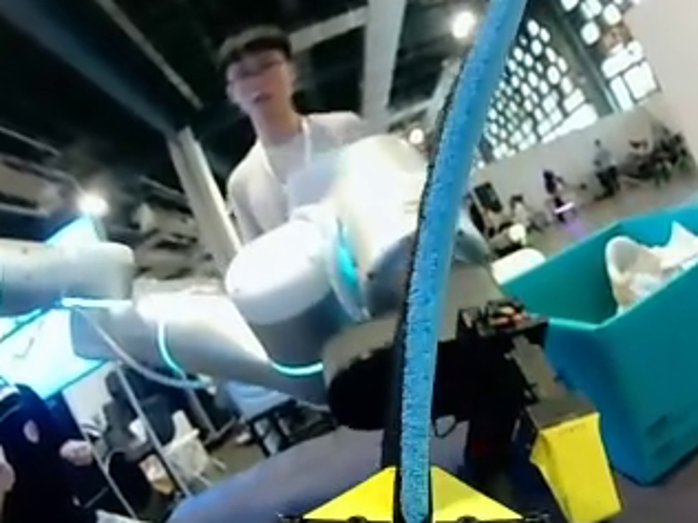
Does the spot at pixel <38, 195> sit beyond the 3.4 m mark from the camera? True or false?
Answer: true
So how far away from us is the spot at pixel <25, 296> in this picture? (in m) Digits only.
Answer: 0.49
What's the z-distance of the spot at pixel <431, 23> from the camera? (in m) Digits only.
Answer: 6.82
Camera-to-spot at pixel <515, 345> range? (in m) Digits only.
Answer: 0.19
